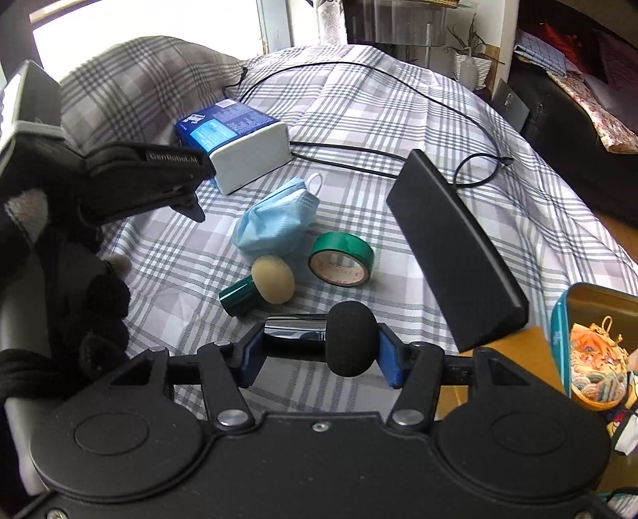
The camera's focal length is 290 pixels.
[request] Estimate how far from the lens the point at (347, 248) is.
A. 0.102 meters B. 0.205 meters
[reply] B
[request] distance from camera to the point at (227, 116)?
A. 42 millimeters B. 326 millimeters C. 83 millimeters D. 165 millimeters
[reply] B
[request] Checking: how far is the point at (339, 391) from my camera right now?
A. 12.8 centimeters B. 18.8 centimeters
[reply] B
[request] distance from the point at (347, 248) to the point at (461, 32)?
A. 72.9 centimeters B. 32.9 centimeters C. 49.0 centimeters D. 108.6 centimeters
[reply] D
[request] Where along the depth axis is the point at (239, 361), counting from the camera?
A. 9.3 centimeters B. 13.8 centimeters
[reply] A
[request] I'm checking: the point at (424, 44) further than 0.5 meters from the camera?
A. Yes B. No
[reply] A
